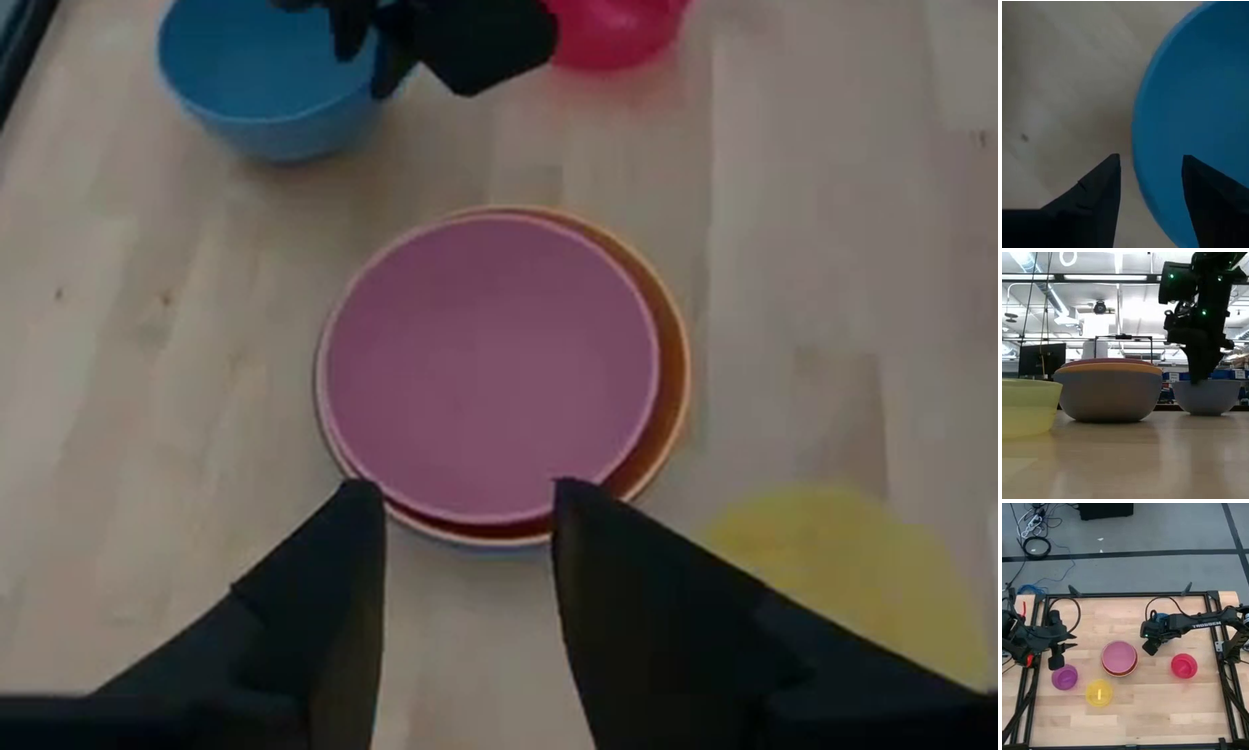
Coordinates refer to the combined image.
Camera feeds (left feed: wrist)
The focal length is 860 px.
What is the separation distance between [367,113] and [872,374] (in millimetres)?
308

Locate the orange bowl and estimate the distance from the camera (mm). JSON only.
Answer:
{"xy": [668, 366], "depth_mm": 387}

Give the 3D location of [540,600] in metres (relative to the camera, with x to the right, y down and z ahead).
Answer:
(0.018, 0.108, 0.418)

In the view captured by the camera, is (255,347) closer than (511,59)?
No

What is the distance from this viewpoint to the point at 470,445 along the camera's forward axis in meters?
0.39

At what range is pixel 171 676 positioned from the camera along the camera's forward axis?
0.191ft

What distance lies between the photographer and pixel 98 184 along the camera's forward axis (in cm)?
53.0

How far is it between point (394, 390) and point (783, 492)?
7.88 inches

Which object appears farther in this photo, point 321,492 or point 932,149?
point 932,149

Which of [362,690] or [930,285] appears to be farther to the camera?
[930,285]

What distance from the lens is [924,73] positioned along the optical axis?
1.825 feet

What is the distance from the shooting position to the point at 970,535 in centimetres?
43.2

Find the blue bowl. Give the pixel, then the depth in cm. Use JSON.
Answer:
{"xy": [261, 62], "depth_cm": 53.5}

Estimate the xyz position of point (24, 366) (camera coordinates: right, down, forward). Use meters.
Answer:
(-0.277, -0.005, 0.472)

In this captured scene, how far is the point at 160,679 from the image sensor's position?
5.8 cm

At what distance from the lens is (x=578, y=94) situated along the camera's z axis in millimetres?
554

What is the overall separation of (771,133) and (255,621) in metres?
0.53

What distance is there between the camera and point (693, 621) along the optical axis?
0.07 m

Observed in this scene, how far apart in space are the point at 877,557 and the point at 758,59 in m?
0.32
